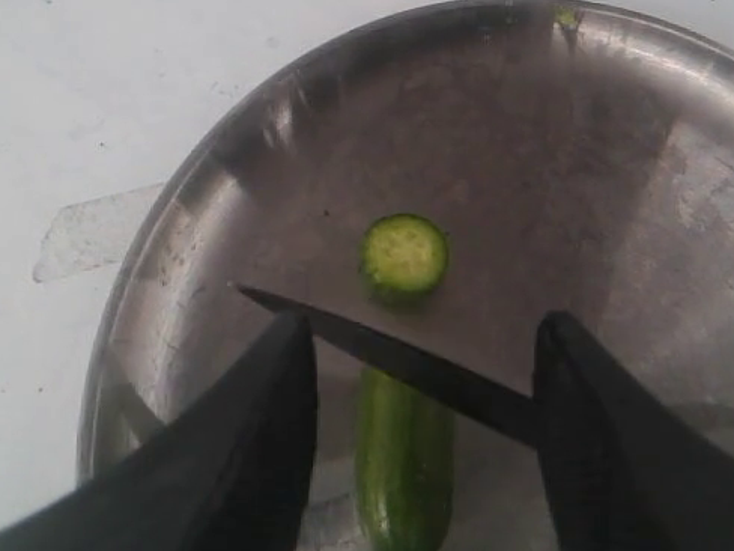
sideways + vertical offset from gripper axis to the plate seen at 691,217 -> Aligning the claw with the plate seen at 691,217 in gripper coordinates takes 8.7 centimetres to the right and 2.8 centimetres down.
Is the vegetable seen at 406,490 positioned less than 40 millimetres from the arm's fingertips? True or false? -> false
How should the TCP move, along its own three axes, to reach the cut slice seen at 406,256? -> It's 0.5 centimetres to the left, 2.2 centimetres down and 8.2 centimetres forward.
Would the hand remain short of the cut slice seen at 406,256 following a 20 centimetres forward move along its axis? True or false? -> false
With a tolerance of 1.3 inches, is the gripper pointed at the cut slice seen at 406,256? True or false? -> true
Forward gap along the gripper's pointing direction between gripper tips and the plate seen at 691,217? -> Roughly 11.9 centimetres ahead of the tips.
